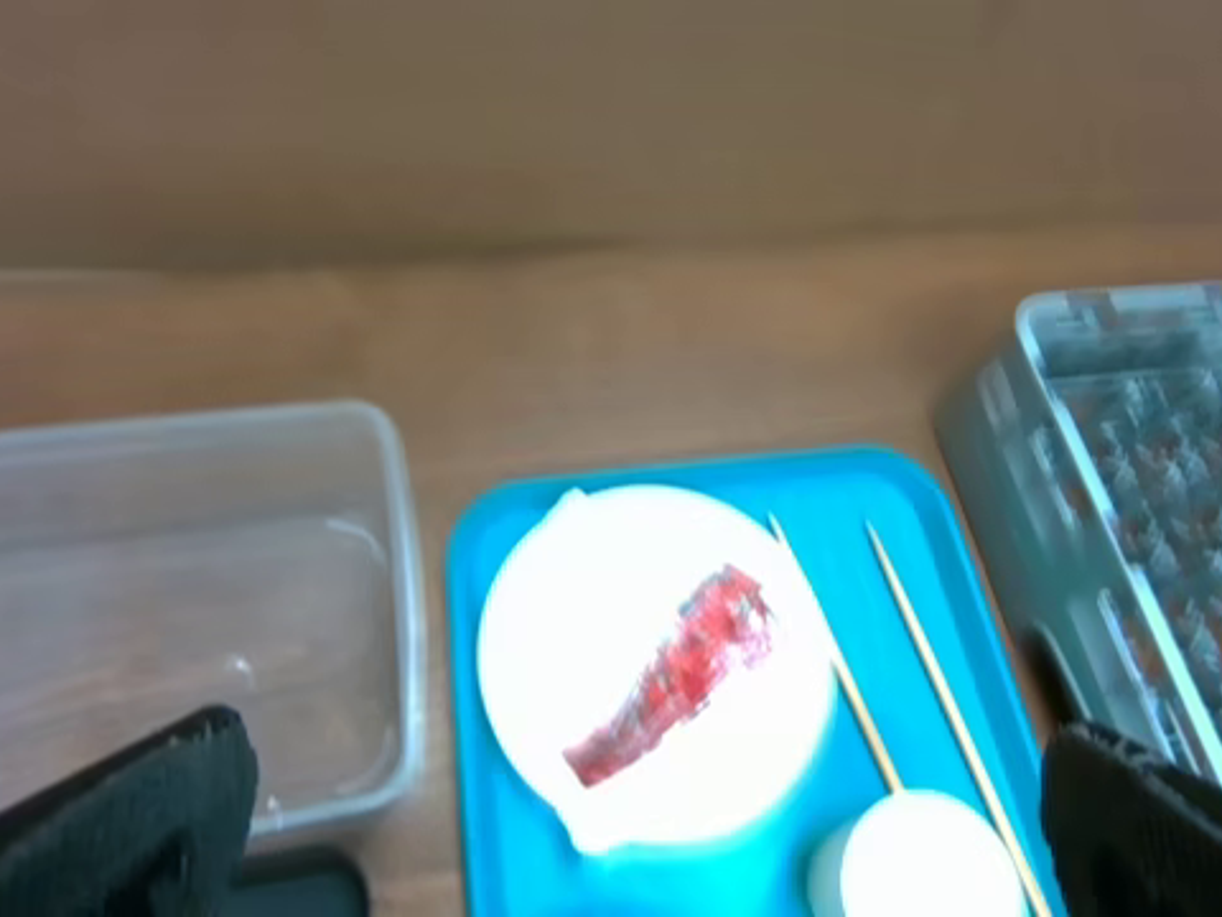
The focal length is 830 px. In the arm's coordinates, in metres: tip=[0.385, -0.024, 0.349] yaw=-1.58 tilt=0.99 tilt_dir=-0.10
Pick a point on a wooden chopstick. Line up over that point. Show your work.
Wooden chopstick: pixel (894, 584)
Spot straight below the gripper: (546, 890)
Error right in the image ≈ 0.195 m
Error up in the image ≈ 0.166 m
Image right, in the arm's axes = (cos(yaw), sin(yaw)) = (cos(-1.58), sin(-1.58)) = (-0.009, -1.000)
Image up, in the arm's axes = (-sin(yaw), cos(yaw)) = (1.000, -0.009)
Move = error right × image right + error up × image up = 0.195 × (-0.009, -1.000) + 0.166 × (1.000, -0.009) = (0.164, -0.196) m
New position = tip + move = (0.385, -0.024) + (0.164, -0.196) = (0.549, -0.220) m
Distance to move = √(0.164² + (-0.196)²) = 0.256 m
Already lined up (within 0.02 m)? 0.256 ≥ 0.02, so no
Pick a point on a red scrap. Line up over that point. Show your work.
Red scrap: pixel (719, 640)
Spot straight below the gripper: (546, 890)
Error right in the image ≈ 0.079 m
Error up in the image ≈ 0.116 m
Image right, in the arm's axes = (cos(yaw), sin(yaw)) = (cos(-1.58), sin(-1.58)) = (-0.009, -1.000)
Image up, in the arm's axes = (-sin(yaw), cos(yaw)) = (1.000, -0.009)
Move = error right × image right + error up × image up = 0.079 × (-0.009, -1.000) + 0.116 × (1.000, -0.009) = (0.115, -0.080) m
New position = tip + move = (0.385, -0.024) + (0.115, -0.080) = (0.500, -0.104) m
Distance to move = √(0.115² + (-0.080)²) = 0.140 m
Already lined up (within 0.02 m)? 0.140 ≥ 0.02, so no
